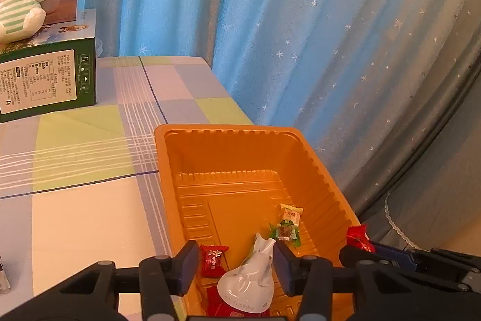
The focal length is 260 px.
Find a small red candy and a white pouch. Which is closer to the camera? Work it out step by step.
Small red candy: at (213, 260), depth ≈ 27.5 cm
White pouch: at (247, 284), depth ≈ 22.8 cm
Comparison: 22.8 < 27.5
Closer to the camera: white pouch
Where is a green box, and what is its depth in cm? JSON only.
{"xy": [40, 81], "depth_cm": 31.2}
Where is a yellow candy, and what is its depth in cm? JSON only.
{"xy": [290, 214], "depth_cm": 34.2}
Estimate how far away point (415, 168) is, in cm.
97.0
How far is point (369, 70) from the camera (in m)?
0.791
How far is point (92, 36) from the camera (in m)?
0.317
